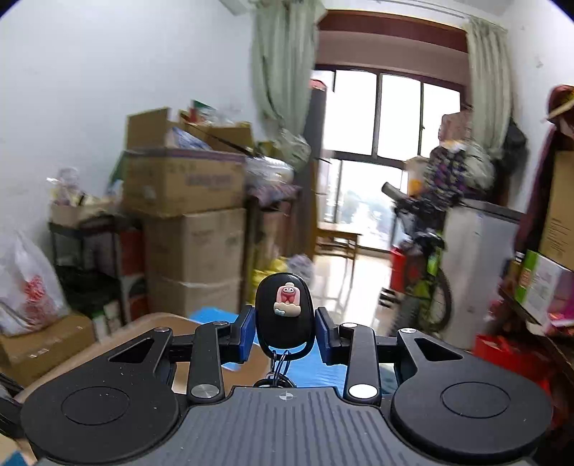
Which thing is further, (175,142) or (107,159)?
(107,159)

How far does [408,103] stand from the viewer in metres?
2.55

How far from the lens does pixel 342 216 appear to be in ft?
10.22

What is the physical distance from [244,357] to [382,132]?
320.3 centimetres

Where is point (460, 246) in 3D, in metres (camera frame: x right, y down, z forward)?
(1.016, -0.031, 1.325)

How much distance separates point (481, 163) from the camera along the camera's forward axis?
1.36m

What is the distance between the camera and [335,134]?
2.87 metres

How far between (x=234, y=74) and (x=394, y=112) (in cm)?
187.3

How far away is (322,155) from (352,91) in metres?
1.21

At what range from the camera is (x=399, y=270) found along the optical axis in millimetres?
2002

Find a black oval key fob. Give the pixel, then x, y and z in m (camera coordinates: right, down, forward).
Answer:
[283,312], at (-0.001, 0.029, 0.129)

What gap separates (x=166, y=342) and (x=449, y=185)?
2.05 meters

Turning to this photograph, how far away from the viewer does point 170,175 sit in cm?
79.0

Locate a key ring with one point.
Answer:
(276, 376)

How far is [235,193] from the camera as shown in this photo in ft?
3.76

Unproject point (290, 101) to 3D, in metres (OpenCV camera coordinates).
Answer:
(0.039, -1.109, 1.752)

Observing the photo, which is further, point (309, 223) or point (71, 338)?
point (309, 223)

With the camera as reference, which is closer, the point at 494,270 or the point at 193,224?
the point at 193,224

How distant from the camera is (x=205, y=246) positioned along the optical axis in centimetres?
101.8
